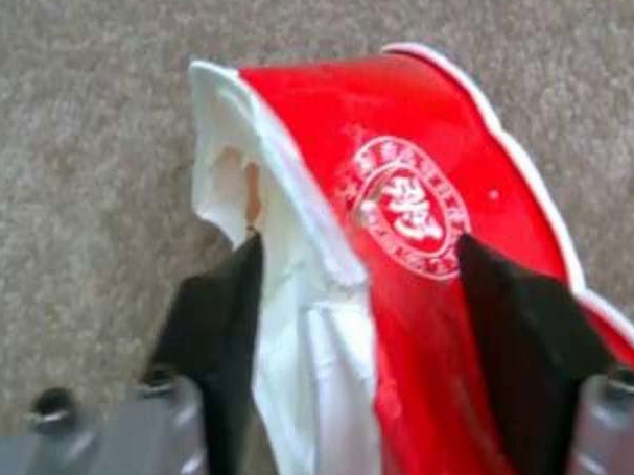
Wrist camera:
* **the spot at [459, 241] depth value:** 125 mm
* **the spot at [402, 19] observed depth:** 220 mm
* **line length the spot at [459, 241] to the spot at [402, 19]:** 119 mm
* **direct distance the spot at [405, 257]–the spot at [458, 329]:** 18 mm
